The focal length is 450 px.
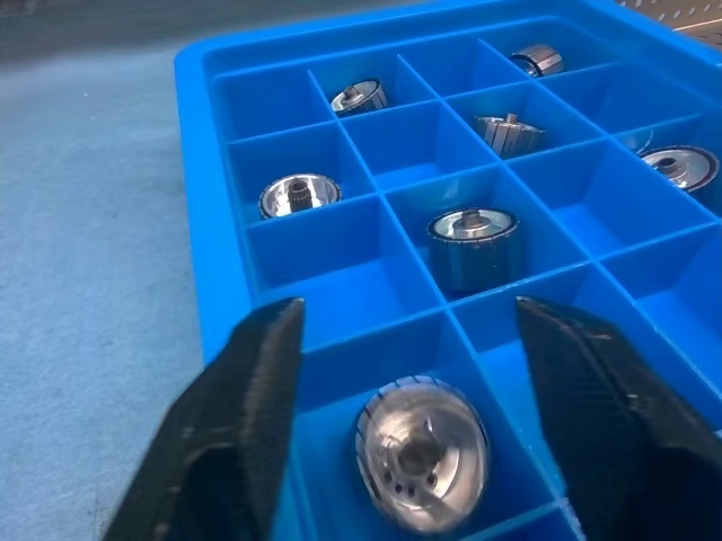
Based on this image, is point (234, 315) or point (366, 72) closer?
point (234, 315)

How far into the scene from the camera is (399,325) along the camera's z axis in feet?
0.423

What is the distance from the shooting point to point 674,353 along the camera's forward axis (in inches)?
4.73

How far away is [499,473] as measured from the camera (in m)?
0.119

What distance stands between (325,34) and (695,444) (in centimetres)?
23.7

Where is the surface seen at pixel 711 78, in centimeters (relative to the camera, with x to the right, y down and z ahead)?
(15.4, -8.5, 19.0)

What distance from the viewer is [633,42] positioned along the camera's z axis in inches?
8.65

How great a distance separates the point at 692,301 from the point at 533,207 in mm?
69

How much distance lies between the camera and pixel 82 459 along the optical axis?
0.455ft

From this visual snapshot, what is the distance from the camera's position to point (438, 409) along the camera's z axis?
0.382 ft

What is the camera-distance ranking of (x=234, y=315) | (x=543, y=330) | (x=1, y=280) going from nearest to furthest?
(x=543, y=330) → (x=234, y=315) → (x=1, y=280)

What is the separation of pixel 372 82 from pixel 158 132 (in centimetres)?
14.0

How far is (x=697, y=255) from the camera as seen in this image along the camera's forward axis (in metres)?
0.157

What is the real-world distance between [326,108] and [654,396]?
0.188m

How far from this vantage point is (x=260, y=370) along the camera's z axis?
7.1 cm

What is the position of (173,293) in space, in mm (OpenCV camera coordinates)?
(-78, 9, 185)

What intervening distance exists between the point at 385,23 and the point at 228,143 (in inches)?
4.56

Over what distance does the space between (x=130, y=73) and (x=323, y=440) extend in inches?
13.21

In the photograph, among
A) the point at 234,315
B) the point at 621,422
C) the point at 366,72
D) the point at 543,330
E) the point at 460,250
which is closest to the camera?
the point at 621,422

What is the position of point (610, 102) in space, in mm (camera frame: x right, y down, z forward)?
(135, -91, 233)

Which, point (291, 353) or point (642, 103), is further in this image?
point (642, 103)

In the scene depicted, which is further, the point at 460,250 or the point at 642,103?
the point at 642,103

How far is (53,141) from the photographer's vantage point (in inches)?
10.98
